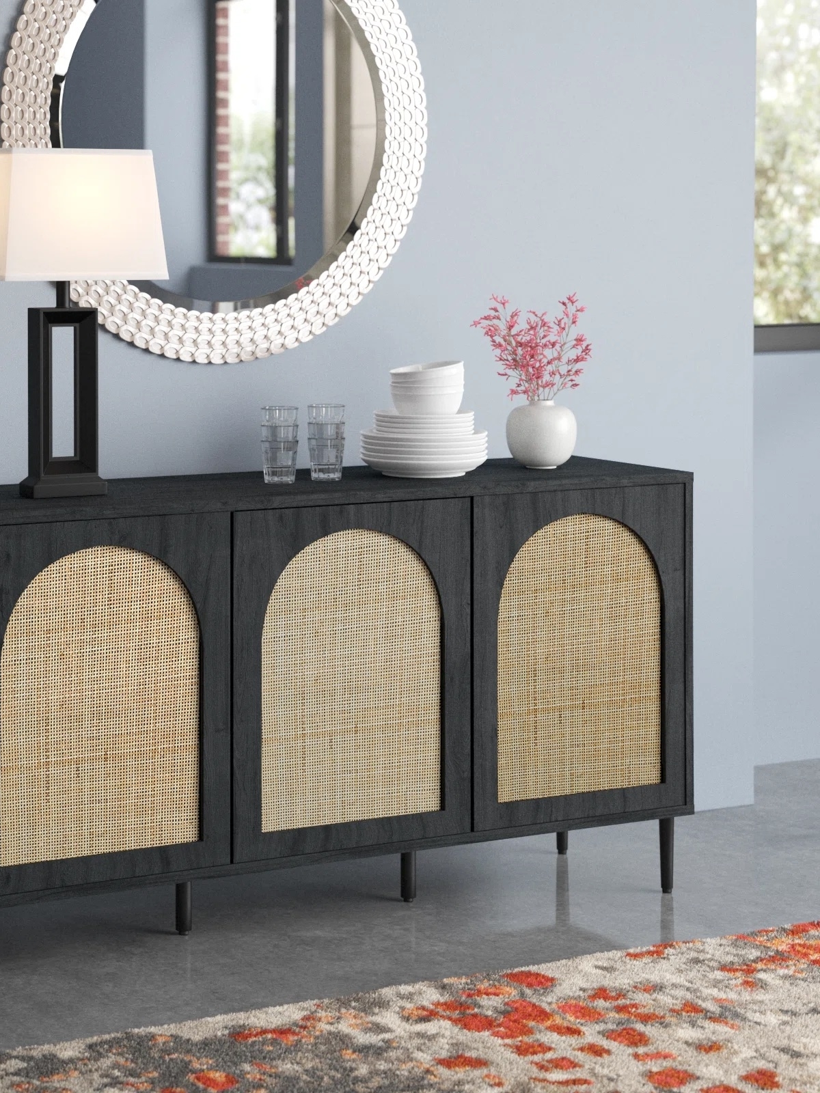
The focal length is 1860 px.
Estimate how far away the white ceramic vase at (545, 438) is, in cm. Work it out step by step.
Opposite edges: (506, 434), (576, 434)
Real size: about 13.9 cm
Apparent size = 576 - 506 = 70 px
Distance = focal length * real size / apparent size = 1860 * 13.9 / 70 = 369.3 cm
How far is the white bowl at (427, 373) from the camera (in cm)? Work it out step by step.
Opposite edges: (390, 373), (464, 373)
Real size: about 14.2 cm
Apparent size = 464 - 390 = 74 px
Distance = focal length * real size / apparent size = 1860 * 14.2 / 74 = 356.9 cm
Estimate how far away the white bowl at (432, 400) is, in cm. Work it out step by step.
Opposite edges: (393, 403), (461, 400)
Real size: about 13.1 cm
Apparent size = sqrt((461 - 393)^2 + (403 - 400)^2) = 68 px
Distance = focal length * real size / apparent size = 1860 * 13.1 / 68 = 358.3 cm
